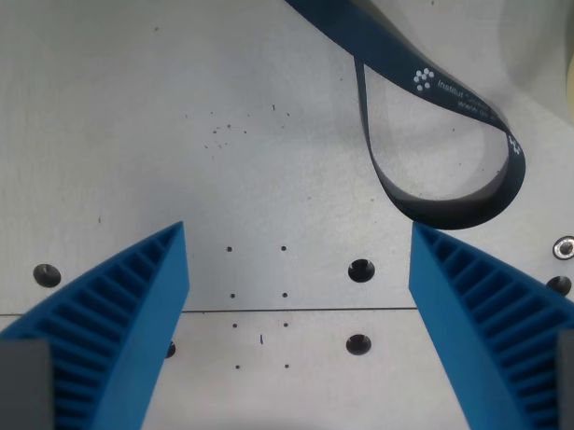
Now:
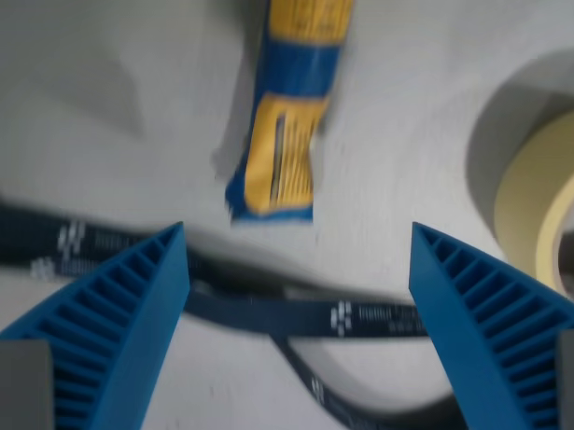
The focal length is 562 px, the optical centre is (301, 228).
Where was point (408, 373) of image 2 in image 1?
[439, 168]
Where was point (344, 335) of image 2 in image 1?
[419, 96]
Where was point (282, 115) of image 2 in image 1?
out of view
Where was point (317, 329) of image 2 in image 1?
[401, 80]
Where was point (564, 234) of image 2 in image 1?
out of view
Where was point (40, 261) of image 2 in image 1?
out of view
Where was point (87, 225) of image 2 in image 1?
out of view
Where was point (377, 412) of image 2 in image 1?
[397, 195]
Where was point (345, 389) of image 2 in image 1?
[383, 161]
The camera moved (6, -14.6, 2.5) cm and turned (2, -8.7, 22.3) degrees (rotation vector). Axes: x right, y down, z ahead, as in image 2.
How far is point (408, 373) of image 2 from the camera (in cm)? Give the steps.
Match in image 1: (439, 168)
Lens distortion: small
Corrected for the turn = (439, 168) rotated by (-2, 8.7, -22.3) degrees = (499, 118)
Disparity in y = 118 - 373 = -255 px
Pixels from centre = 118 - 228 = -110 px
Depth = (focal length * move down - pixels from centre * move ahead) / disparity = (562 * (-14.6) - (-110) * 2.5) / (-255) = (-8205.2 - (-275)) / (-255) = -7930.2 / (-255) = 31.1 cm
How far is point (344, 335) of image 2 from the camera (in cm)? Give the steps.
Match in image 1: (419, 96)
Lens distortion: small
Corrected for the turn = (419, 96) rotated by (-2, 8.7, -22.3) degrees = (450, 59)
Disparity in y = 59 - 335 = -276 px
Pixels from centre = 59 - 228 = -169 px
Depth = (focal length * move down - pixels from centre * move ahead) / disparity = (562 * (-14.6) - (-169) * 2.5) / (-276) = (-8205.2 - (-422.5)) / (-276) = -7782.7 / (-276) = 28.2 cm
